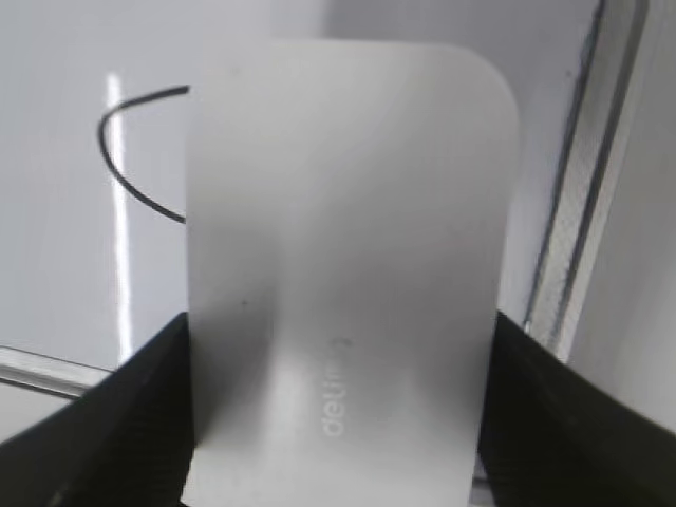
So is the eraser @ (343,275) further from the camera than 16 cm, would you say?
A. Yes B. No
B
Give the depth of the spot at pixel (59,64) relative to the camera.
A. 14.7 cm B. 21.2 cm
B
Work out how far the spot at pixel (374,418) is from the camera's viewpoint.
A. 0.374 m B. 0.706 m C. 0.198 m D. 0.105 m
D
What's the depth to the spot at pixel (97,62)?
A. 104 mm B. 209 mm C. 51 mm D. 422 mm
B
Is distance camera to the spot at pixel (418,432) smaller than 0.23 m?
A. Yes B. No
A
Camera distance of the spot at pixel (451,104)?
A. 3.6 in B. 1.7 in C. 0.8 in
A
